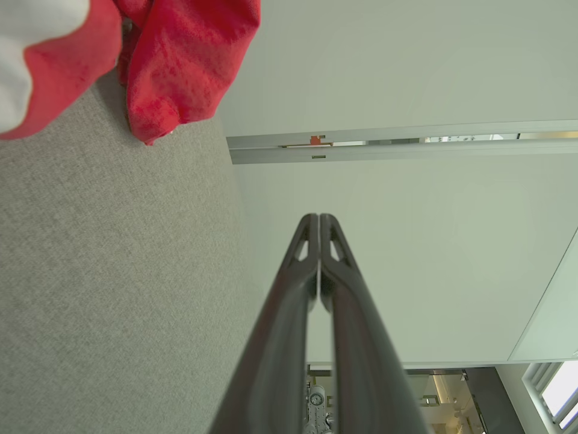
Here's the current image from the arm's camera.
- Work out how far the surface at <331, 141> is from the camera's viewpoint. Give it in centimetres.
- 72.5 cm.
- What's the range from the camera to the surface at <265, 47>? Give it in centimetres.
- 62.3 cm.
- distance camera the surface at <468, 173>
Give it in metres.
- 0.729 m.
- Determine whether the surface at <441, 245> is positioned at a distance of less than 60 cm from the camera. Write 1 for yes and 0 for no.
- 0
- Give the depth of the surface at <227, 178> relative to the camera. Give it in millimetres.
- 424 mm.
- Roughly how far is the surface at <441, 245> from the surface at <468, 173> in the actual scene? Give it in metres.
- 0.241 m.
